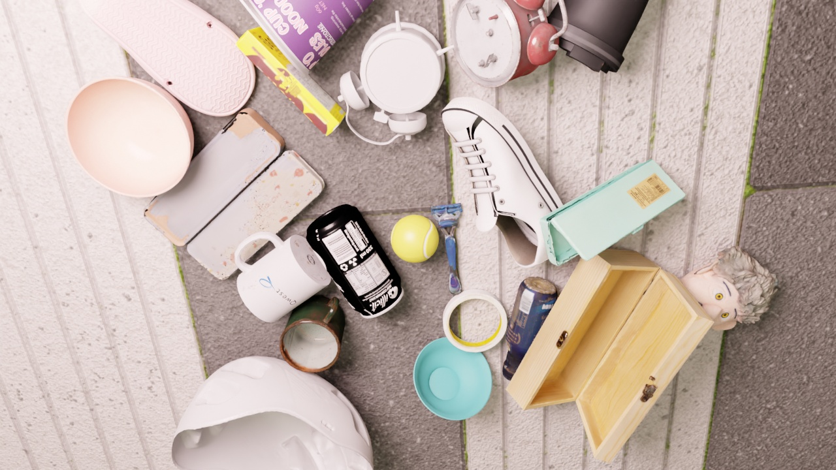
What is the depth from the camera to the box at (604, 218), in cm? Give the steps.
Opposite edges: (547, 254), (673, 181)
True size across the line of sight ≈ 18.2 cm
Size in pixels = √((673 - 547)² + (254 - 181)²) = 146 px
Focal length ≈ 600 px
Distance = focal length · true size / size in pixels = 600 · 18.2 / 146 = 74.8 cm
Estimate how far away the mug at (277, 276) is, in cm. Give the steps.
Opposite edges: (239, 296), (311, 246)
True size across the line of sight ≈ 12.0 cm
Size in pixels = √((311 - 239)² + (296 - 246)²) = 88 px
Distance = focal length · true size / size in pixels = 600 · 12.0 / 88 = 81.8 cm
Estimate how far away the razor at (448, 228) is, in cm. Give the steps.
Opposite edges: (440, 205), (459, 293)
True size across the line of sight ≈ 12.7 cm
Size in pixels = √((459 - 440)² + (293 - 205)²) = 90 px
Distance = focal length · true size / size in pixels = 600 · 12.7 / 90 = 84.7 cm
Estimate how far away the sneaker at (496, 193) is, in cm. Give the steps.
Opposite edges: (450, 100), (546, 259)
True size across the line of sight ≈ 23.4 cm
Size in pixels = √((546 - 450)² + (259 - 100)²) = 186 px
Distance = focal length · true size / size in pixels = 600 · 23.4 / 186 = 75.5 cm
